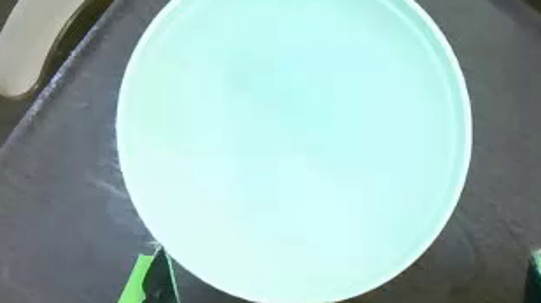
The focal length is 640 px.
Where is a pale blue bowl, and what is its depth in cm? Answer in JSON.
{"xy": [293, 107], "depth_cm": 20.5}
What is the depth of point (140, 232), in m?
0.236
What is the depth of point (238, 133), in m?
0.200
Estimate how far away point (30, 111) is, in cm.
23.8
